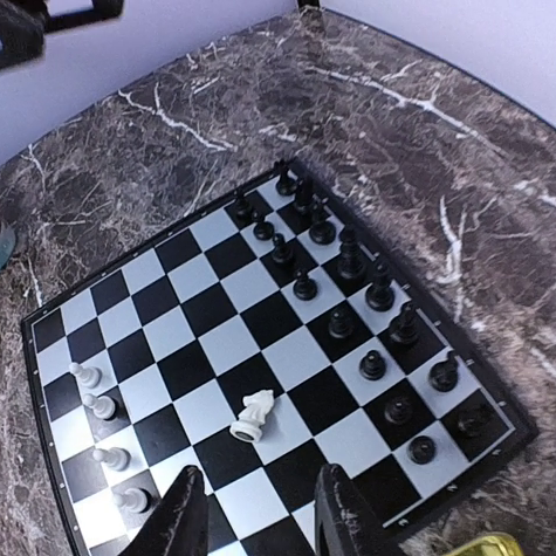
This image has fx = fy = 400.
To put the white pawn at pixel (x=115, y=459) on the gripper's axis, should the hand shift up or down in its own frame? Down
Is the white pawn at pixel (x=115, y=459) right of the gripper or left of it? Left
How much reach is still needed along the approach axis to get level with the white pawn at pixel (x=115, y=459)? Around 89mm
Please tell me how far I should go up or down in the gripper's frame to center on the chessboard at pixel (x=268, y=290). 35mm down
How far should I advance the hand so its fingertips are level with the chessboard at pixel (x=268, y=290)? Around 176mm
